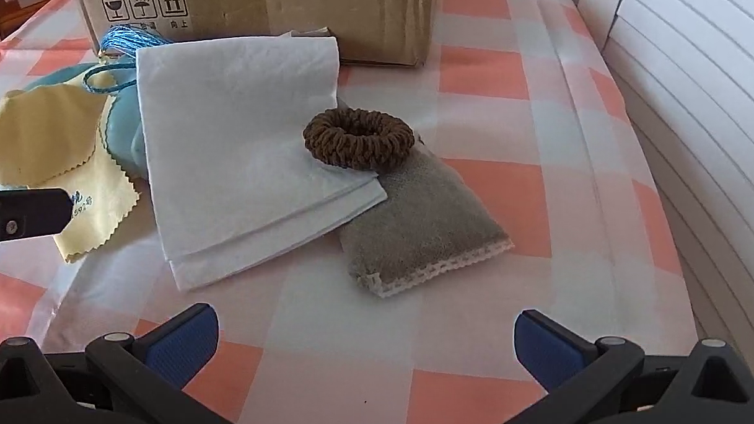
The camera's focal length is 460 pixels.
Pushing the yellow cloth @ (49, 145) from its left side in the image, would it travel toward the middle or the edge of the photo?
The middle.

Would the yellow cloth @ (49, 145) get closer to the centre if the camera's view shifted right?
No.

